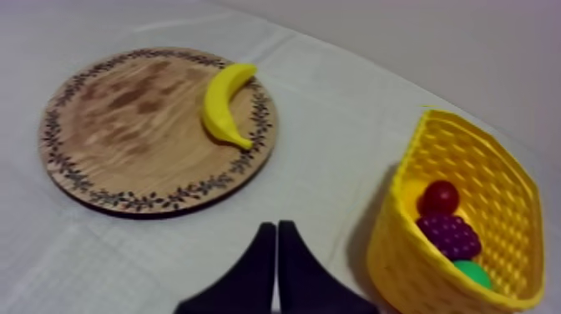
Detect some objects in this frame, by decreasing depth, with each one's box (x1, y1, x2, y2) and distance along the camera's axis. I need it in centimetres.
yellow banana: [202, 63, 256, 149], 35.3 cm
yellow basket: [367, 110, 544, 314], 34.3 cm
red fruit: [419, 180, 459, 215], 34.3 cm
round wooden board: [40, 48, 277, 215], 33.8 cm
purple grapes: [417, 215, 482, 261], 28.7 cm
green fruit: [453, 261, 493, 290], 25.9 cm

